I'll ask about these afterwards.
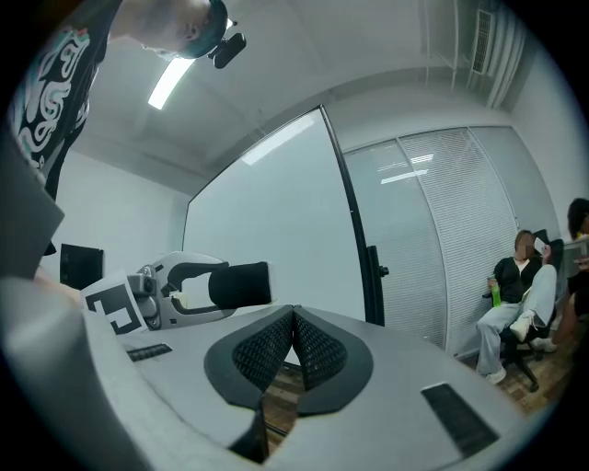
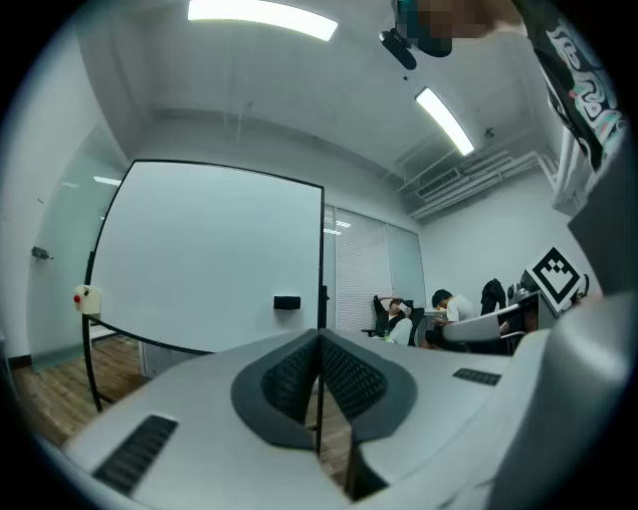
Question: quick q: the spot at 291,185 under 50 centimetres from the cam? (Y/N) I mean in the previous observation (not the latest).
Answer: Y

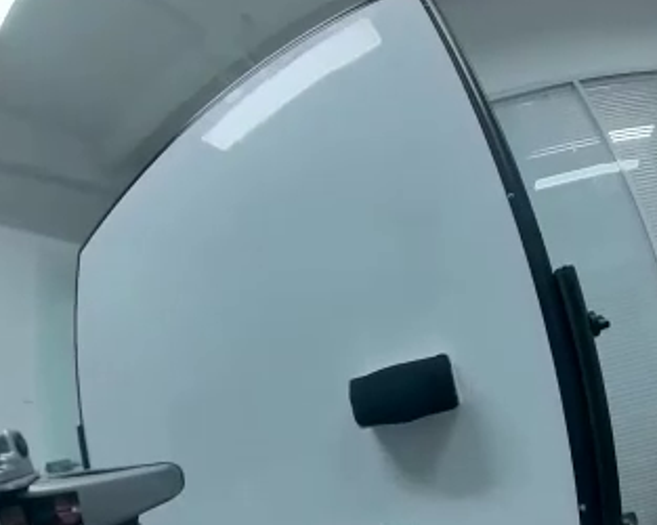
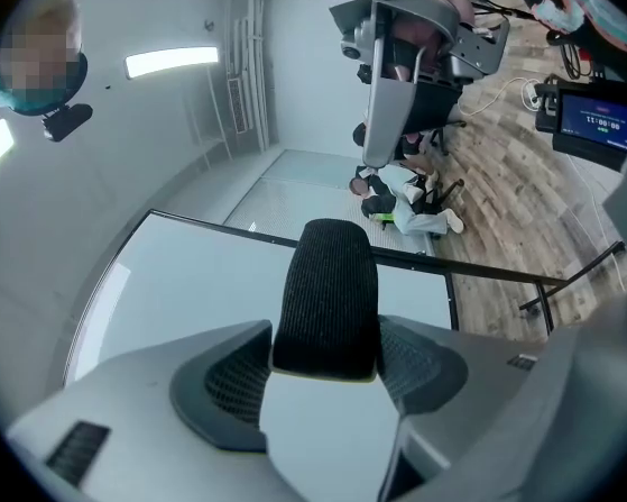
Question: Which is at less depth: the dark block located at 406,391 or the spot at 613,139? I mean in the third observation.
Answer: the dark block located at 406,391

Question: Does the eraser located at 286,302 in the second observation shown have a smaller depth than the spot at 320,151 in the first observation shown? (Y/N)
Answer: N

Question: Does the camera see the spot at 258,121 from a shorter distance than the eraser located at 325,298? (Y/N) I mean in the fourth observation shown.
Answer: N

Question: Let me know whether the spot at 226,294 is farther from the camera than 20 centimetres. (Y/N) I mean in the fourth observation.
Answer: Y

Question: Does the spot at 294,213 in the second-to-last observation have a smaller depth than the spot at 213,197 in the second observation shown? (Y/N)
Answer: Y

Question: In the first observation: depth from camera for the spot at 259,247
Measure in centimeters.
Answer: 44.1 centimetres

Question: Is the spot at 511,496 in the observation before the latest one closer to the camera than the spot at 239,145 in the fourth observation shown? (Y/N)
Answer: Y

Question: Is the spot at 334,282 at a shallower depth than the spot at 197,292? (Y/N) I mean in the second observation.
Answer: N

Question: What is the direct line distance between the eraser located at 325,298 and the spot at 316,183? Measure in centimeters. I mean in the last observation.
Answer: 239.2 centimetres

